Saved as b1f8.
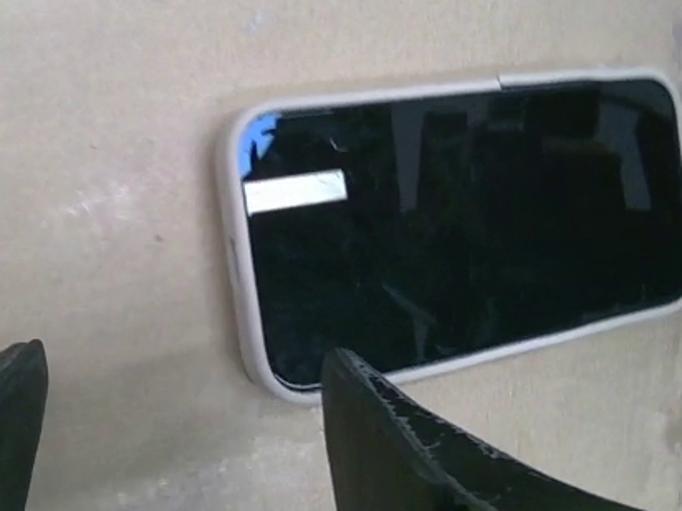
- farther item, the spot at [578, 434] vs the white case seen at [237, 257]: The spot at [578, 434]
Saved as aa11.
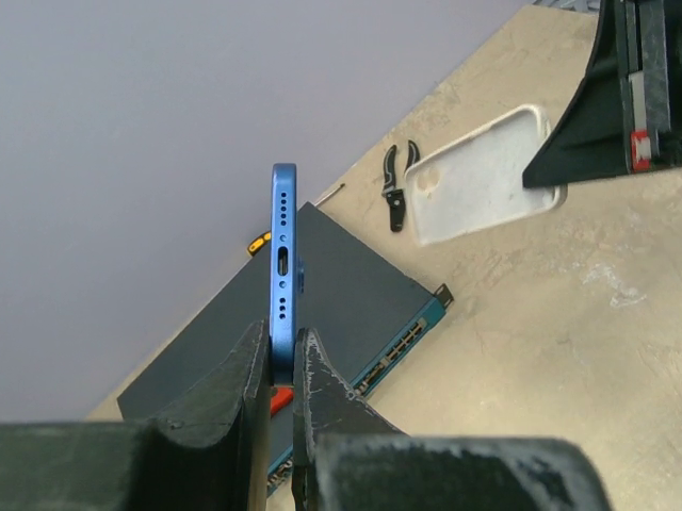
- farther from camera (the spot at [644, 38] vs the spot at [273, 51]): The spot at [273, 51]
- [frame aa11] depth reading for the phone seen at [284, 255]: 13.3 centimeters
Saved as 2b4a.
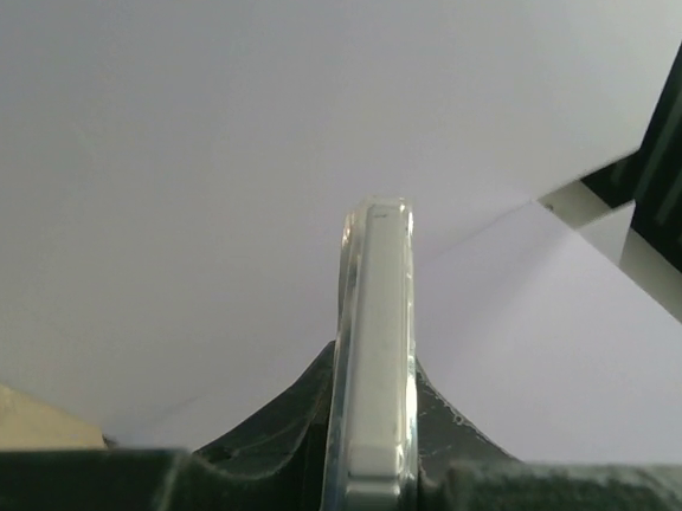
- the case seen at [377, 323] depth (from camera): 7.9 centimeters
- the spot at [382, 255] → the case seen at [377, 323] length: 1.4 centimeters
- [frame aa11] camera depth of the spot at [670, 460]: 40.7 centimeters
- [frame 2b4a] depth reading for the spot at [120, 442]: 93.2 centimeters
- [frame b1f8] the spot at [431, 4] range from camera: 20.7 centimeters
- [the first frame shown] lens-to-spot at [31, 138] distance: 15.5 centimeters
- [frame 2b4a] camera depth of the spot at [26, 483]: 3.4 centimeters
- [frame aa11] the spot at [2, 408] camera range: 69.6 centimeters
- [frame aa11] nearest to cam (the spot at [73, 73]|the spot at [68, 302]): The spot at [73, 73]
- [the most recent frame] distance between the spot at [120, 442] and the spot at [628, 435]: 85.7 centimeters
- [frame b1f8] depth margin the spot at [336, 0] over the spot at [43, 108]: 3.7 centimeters
